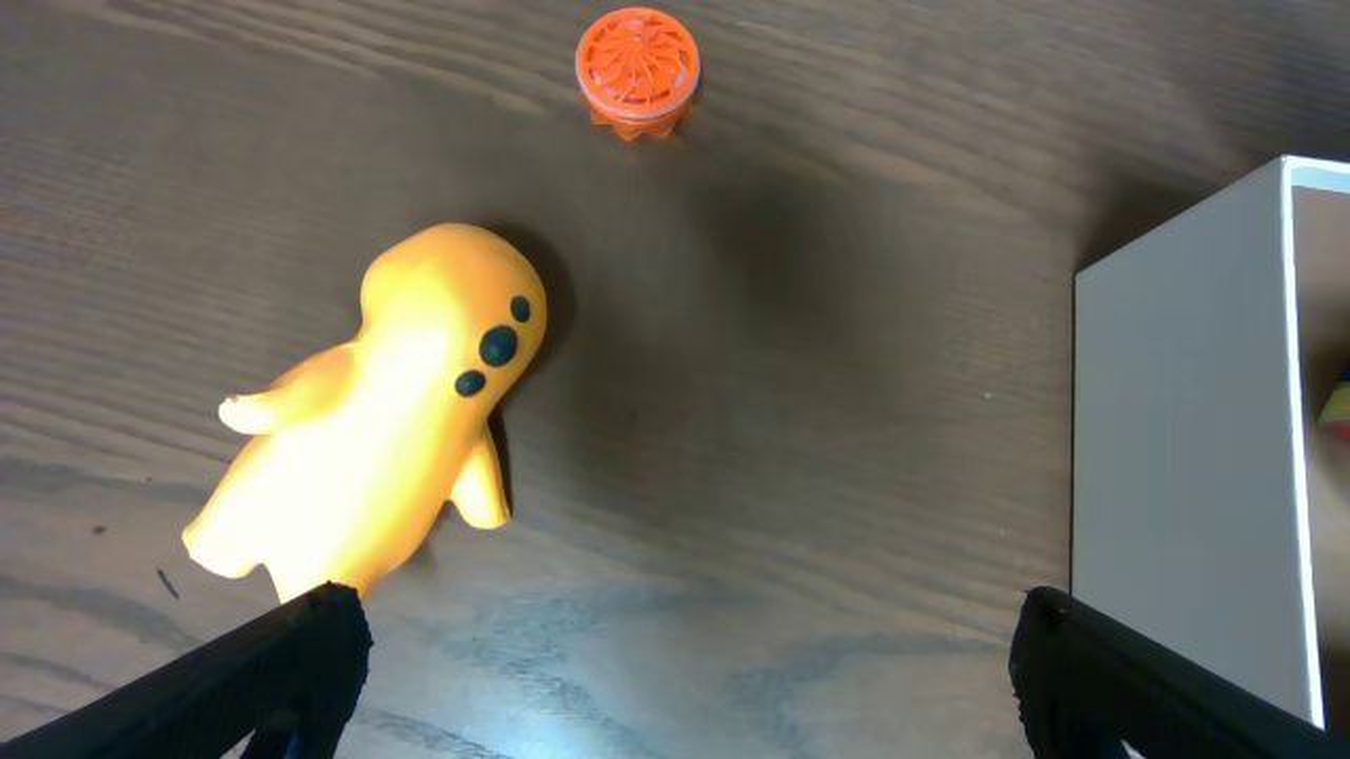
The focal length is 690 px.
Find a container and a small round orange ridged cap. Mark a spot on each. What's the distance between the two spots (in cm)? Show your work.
Container: pixel (1182, 422), depth ~ 22.1 cm
Small round orange ridged cap: pixel (640, 68), depth ~ 28.2 cm
Difference across the image ~ 23.0 cm
Depth difference = 28.2 - 22.1 = 6.1 cm
Total distance = sqrt(difference across the image**2 + depth difference**2) = sqrt(23.0**2 + 6.1**2) = 23.8 cm
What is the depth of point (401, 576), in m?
0.258
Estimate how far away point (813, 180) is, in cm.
30.3
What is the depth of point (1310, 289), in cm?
27.7
